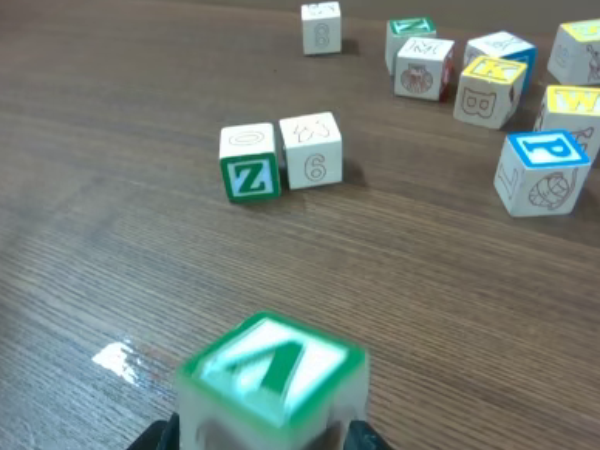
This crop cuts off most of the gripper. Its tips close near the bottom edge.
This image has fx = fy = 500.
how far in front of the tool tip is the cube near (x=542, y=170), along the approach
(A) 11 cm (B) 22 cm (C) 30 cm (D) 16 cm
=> (D)
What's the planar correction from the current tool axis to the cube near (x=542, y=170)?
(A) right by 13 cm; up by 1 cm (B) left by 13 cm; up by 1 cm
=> (A)
